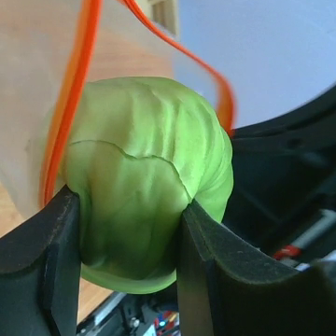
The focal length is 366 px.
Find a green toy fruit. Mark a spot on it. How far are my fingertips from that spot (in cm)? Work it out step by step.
Where the fingertips would meet: at (131, 195), depth ≈ 14.9 cm
Green toy fruit: at (145, 174), depth ≈ 11.8 cm
Forward = object depth - fingertip depth = 11.8 - 14.9 = -3.1 cm
Right of the fingertips ≈ 0.5 cm
Down from the fingertips ≈ -1.0 cm
Distance = sqrt(forward^2 + right^2 + down^2) = sqrt((-3.1)^2 + 0.5^2 + (-1.0)^2) = 3.3 cm
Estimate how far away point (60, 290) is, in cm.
8.5
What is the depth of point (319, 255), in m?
0.186
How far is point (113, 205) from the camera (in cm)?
11.7
